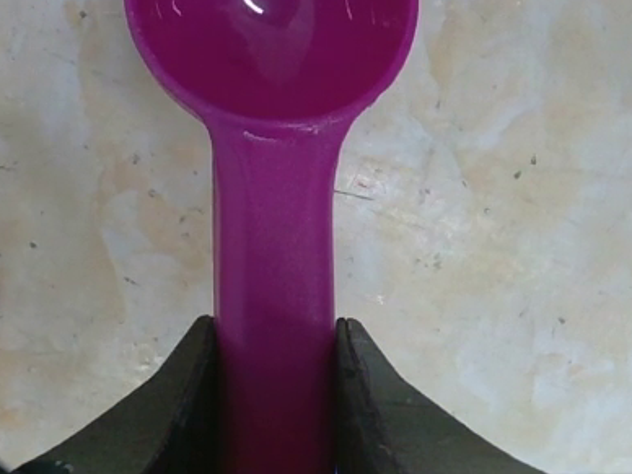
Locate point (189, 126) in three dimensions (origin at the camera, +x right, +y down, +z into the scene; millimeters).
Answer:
(-34, -30, 187)

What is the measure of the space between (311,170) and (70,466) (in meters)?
0.068

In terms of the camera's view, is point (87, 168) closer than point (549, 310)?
Yes

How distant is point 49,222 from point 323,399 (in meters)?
0.108

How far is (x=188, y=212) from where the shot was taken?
195mm

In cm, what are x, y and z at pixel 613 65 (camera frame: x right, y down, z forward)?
(7.8, -4.5, 19.0)

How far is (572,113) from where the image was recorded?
193 mm

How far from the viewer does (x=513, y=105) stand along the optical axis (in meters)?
0.191

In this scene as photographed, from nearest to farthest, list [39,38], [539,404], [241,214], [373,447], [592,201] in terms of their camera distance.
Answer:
[373,447]
[241,214]
[39,38]
[592,201]
[539,404]

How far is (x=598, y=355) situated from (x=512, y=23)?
0.104m

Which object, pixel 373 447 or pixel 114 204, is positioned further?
pixel 114 204

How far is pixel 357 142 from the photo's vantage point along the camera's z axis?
0.192m

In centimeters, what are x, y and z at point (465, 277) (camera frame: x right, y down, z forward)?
(4.3, 1.2, 20.7)

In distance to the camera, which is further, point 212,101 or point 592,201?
point 592,201

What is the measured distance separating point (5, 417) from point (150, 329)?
0.056 meters

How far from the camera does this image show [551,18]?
0.185m

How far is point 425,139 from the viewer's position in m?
0.193

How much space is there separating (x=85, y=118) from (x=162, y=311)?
5.9 centimetres

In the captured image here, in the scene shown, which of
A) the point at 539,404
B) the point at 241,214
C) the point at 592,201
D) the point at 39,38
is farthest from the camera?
the point at 539,404

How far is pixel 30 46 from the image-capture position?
7.01 inches

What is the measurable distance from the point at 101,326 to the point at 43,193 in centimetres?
4.3

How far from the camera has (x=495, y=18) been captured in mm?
184

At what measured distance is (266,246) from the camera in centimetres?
12.3
